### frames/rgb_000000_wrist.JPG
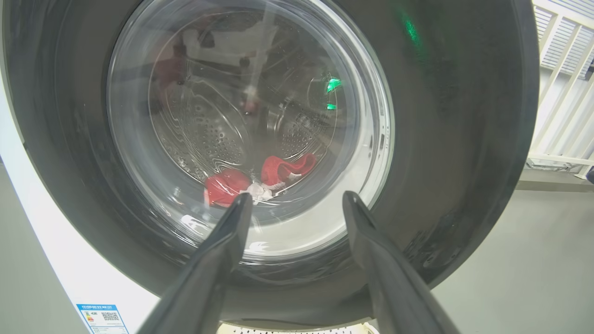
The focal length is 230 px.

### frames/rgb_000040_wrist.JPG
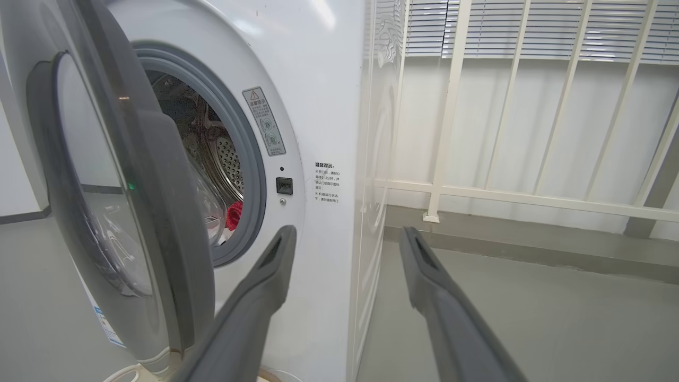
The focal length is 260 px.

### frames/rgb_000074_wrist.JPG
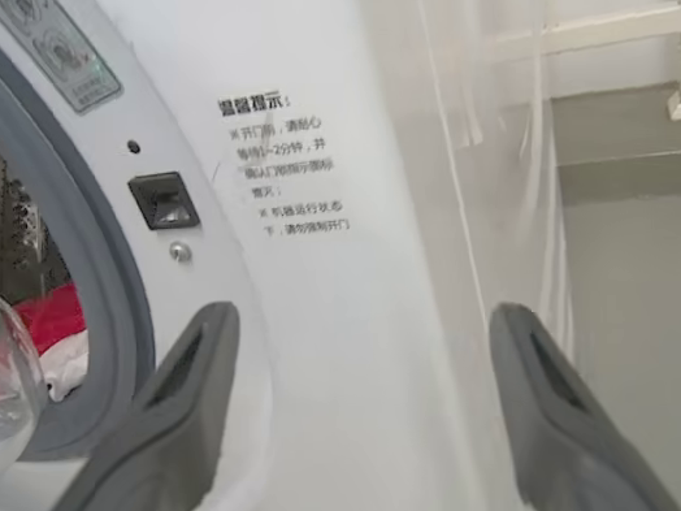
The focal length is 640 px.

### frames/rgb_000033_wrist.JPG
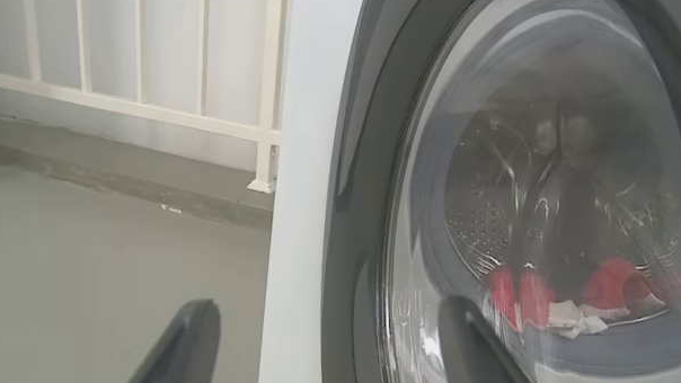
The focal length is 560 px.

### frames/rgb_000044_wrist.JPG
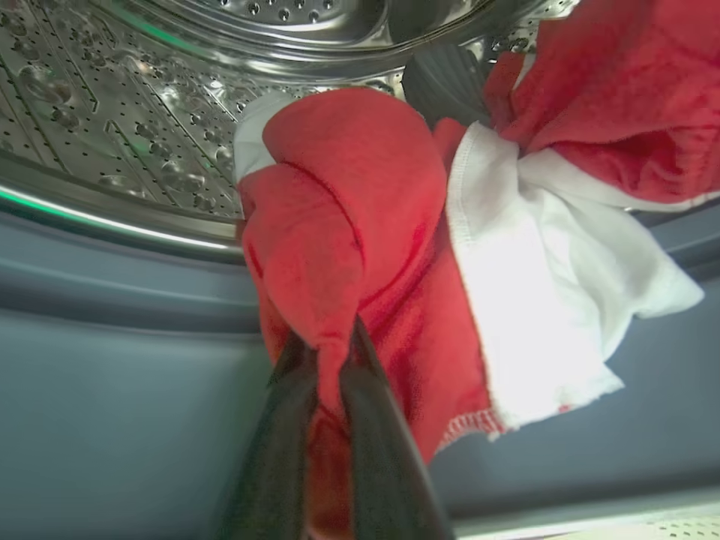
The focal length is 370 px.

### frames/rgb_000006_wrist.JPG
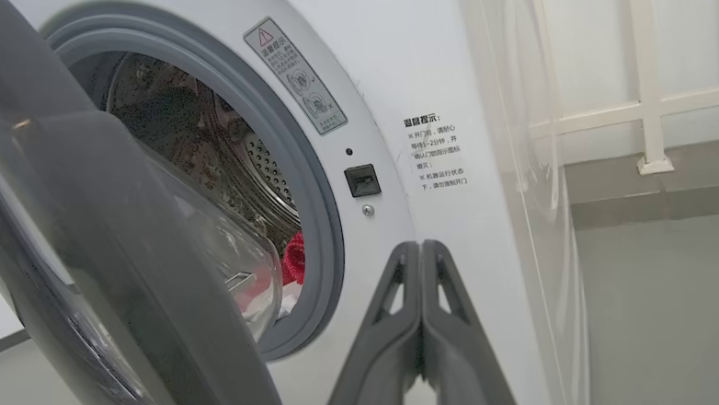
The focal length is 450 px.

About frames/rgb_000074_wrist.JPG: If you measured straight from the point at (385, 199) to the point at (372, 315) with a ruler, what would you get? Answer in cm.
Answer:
Approx. 4.5 cm
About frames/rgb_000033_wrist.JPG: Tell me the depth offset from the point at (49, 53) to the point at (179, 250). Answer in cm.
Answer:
Approx. -19.2 cm
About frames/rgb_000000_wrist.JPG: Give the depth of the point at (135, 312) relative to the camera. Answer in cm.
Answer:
Approx. 38.7 cm
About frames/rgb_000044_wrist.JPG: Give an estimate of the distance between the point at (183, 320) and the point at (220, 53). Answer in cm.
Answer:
Approx. 26.7 cm
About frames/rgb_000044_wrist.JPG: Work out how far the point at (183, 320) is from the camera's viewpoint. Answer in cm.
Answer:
Approx. 11.2 cm
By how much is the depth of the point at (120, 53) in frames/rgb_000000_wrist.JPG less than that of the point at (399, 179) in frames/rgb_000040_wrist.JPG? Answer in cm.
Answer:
91.6 cm
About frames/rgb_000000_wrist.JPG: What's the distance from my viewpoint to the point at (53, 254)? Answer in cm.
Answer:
Approx. 31.5 cm
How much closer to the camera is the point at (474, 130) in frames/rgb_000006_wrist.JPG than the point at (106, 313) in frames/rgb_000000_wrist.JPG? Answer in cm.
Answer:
13.1 cm
